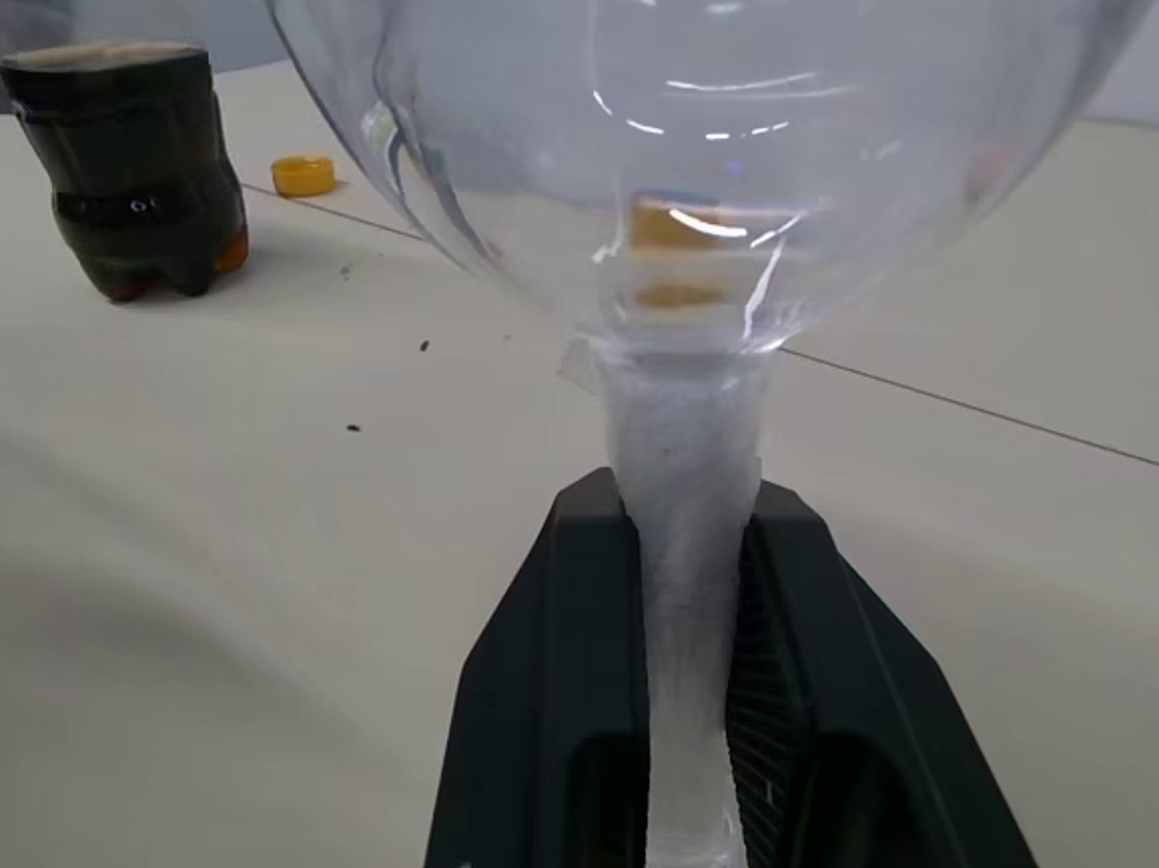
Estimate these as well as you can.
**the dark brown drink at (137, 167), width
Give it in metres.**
approximately 0.06 m

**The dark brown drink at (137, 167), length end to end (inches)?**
approximately 3 in

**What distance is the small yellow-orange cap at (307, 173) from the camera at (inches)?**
approximately 15 in

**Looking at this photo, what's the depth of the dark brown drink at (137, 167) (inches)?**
approximately 11 in

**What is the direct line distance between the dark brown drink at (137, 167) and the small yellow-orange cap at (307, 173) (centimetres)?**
approximately 12 cm

